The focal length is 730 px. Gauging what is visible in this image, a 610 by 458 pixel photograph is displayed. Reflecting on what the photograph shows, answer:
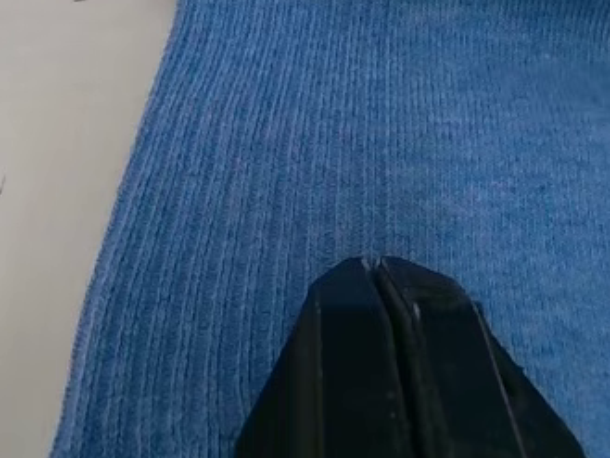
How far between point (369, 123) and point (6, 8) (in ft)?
0.266

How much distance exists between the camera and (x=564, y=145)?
10.8 centimetres

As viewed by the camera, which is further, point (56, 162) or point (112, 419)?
point (56, 162)

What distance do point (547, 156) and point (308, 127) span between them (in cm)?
3.5

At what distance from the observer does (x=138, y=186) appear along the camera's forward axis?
10.2 centimetres

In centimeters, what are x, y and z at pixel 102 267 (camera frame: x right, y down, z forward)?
(-2.6, 0.5, 9.6)

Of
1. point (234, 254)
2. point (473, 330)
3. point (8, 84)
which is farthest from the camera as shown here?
point (8, 84)

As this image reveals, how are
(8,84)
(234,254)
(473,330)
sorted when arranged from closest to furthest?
(473,330), (234,254), (8,84)

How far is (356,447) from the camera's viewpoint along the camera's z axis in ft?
0.199

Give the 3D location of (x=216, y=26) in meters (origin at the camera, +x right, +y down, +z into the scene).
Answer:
(-0.014, -0.031, 0.113)

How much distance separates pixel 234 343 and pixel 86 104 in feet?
0.195

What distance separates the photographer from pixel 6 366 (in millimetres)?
104

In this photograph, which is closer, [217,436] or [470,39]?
[217,436]

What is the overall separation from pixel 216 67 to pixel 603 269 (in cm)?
6.3

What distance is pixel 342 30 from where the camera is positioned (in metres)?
0.115

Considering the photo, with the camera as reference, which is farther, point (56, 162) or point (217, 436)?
point (56, 162)

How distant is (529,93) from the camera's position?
0.367 feet

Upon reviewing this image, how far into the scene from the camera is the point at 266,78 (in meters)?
0.111

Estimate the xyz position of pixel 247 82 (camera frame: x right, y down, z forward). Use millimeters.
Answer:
(-9, -22, 110)

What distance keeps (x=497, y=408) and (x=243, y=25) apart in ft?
0.239

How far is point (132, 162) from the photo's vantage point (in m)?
0.104

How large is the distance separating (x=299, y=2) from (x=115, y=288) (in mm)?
54

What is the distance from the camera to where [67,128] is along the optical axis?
0.126 meters
